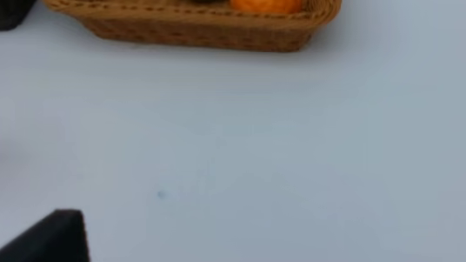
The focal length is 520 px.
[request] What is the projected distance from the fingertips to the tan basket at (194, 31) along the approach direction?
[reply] 16.5 inches
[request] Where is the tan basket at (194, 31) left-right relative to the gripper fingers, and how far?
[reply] Left by 3.2 inches
